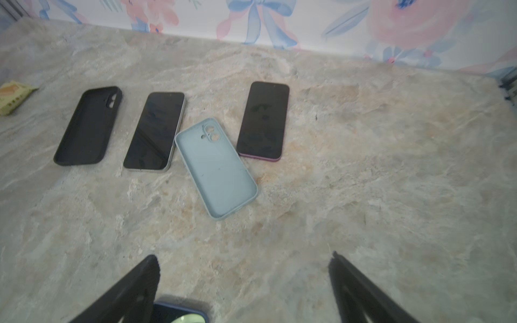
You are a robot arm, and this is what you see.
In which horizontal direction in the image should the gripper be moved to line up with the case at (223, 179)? left
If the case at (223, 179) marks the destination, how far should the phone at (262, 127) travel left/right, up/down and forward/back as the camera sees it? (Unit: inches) left: 2.4 inches, down: 3.1 inches, back: 1.2 inches
